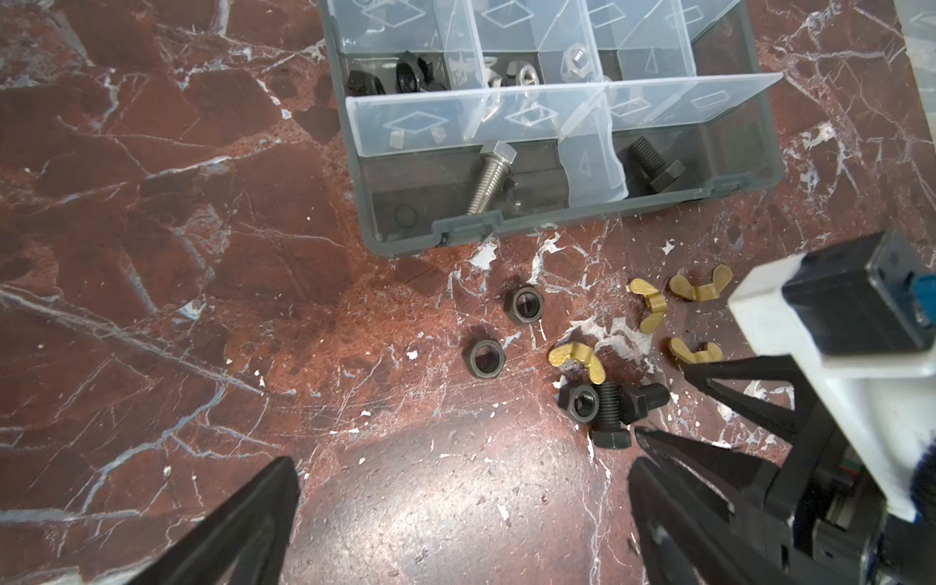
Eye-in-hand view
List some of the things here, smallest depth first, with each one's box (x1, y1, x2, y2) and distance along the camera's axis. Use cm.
plastic compartment box: [323, 0, 782, 255], 19.2 cm
black hex nut: [348, 70, 386, 97], 20.3 cm
black hex nut: [396, 51, 427, 93], 20.5 cm
silver nut: [480, 141, 517, 165], 20.8 cm
silver bolt: [466, 141, 517, 215], 20.9 cm
silver nut: [507, 60, 540, 86], 21.7 cm
black bolt: [591, 382, 631, 449], 21.7 cm
black hex nut: [465, 339, 506, 379], 21.8 cm
black bolt: [620, 384, 670, 425], 22.0 cm
brass wing nut: [548, 342, 606, 384], 22.4 cm
black hex nut: [558, 385, 599, 424], 22.6 cm
black hex nut: [506, 285, 545, 326], 23.2 cm
black bolt: [627, 136, 684, 193], 24.3 cm
brass wing nut: [629, 278, 667, 334], 24.4 cm
brass wing nut: [669, 264, 733, 302], 25.9 cm

